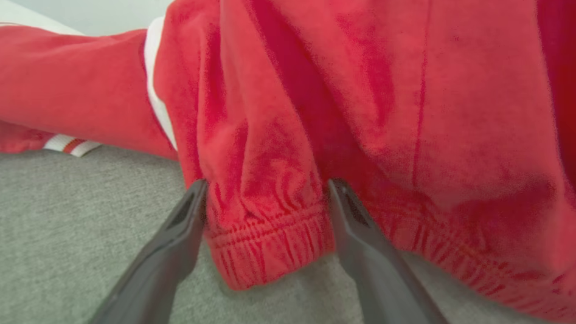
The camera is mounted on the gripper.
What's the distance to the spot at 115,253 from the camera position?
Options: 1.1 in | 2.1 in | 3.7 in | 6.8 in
3.7 in
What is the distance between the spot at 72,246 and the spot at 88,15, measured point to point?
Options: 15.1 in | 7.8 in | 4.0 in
15.1 in
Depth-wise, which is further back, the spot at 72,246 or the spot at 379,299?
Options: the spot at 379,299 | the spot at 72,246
the spot at 72,246
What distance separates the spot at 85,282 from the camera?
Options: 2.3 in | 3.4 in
3.4 in
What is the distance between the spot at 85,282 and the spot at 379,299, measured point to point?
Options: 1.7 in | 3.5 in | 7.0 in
3.5 in
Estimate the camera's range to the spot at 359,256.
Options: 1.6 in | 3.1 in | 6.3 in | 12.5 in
3.1 in
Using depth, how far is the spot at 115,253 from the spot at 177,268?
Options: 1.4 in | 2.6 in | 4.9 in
1.4 in
